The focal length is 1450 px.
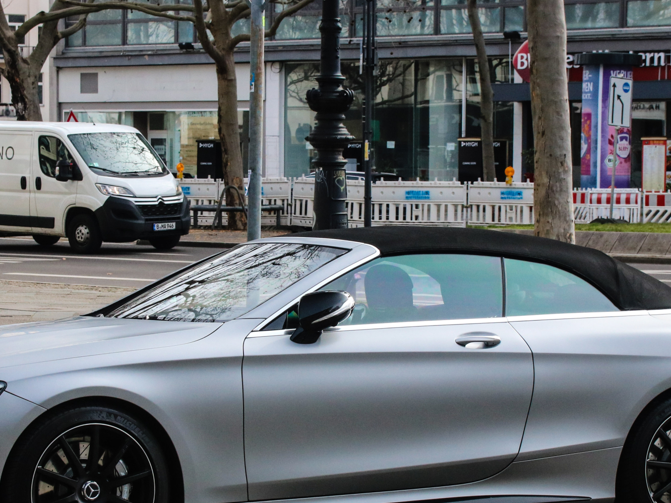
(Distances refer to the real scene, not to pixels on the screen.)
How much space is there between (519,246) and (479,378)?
779 millimetres

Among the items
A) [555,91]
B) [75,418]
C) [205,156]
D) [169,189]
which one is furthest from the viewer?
[205,156]

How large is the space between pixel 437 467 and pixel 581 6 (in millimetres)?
36451

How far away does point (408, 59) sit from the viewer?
43761 millimetres

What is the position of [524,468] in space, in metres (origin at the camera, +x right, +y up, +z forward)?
(0.80, -0.92, 6.15)

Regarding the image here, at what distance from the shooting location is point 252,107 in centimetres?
818

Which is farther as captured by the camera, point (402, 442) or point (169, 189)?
point (169, 189)

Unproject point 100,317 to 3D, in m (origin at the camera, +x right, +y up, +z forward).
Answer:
(-1.07, -0.30, 6.60)

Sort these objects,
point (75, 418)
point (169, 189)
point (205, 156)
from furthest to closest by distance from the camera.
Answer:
point (205, 156) > point (169, 189) > point (75, 418)

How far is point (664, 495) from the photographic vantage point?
632cm

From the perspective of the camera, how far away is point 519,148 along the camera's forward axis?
41.8 meters

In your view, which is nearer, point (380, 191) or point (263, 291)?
point (263, 291)

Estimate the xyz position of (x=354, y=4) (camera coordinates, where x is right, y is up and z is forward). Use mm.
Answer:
(565, 7333, 43476)

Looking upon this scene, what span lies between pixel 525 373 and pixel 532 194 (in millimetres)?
24270

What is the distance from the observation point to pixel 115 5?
3357 centimetres

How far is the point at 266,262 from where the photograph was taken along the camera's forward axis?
6.59 meters

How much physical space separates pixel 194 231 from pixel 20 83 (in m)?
5.94

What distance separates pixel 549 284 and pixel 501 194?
23.8m

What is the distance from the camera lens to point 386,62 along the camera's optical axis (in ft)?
145

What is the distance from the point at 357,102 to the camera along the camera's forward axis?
4658 cm

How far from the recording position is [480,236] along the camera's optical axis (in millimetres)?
6631

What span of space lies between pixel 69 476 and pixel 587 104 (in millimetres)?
26476

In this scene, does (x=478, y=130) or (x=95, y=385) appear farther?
(x=478, y=130)
